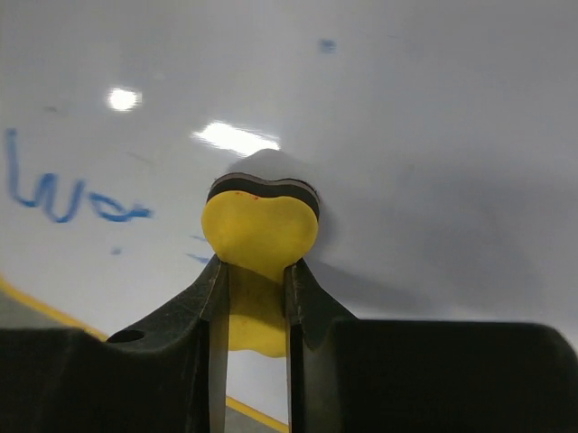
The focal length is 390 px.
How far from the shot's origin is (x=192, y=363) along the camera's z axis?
7.6 cm

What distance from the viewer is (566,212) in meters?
0.12

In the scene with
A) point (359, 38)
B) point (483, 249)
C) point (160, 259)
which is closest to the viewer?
point (359, 38)

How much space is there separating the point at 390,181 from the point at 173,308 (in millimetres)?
80

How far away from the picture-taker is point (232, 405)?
20.0cm

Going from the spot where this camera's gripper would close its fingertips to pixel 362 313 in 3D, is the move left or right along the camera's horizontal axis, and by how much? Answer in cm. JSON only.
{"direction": "right", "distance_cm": 3.9}

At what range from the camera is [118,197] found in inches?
6.16

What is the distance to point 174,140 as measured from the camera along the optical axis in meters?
0.14

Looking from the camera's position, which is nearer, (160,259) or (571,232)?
(571,232)

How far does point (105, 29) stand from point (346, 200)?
0.10 meters

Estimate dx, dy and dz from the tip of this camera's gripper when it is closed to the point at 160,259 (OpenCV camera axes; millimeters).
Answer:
(-46, 0, 17)

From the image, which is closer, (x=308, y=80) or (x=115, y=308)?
(x=308, y=80)

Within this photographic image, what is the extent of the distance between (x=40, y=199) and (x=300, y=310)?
13.7 centimetres

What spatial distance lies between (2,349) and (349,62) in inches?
4.40

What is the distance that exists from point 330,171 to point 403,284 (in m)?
0.05

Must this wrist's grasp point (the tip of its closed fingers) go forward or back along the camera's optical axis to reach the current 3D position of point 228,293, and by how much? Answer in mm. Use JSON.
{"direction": "back", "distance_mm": 23}

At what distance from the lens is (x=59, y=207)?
165mm

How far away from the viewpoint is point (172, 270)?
168mm

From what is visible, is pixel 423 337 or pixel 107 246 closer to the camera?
pixel 423 337

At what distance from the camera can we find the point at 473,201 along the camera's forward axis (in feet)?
0.42

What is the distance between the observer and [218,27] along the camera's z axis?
121 mm

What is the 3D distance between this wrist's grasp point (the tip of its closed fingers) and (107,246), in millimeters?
73

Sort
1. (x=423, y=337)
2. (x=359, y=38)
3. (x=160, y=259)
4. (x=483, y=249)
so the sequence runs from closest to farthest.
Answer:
1. (x=423, y=337)
2. (x=359, y=38)
3. (x=483, y=249)
4. (x=160, y=259)

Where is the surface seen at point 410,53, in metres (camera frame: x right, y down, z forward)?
(0.035, -0.047, 0.113)

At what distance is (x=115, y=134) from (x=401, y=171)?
0.10 m

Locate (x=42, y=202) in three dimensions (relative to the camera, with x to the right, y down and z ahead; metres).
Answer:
(-0.107, -0.006, 0.166)

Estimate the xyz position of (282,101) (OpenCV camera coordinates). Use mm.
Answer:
(-2, -37, 127)
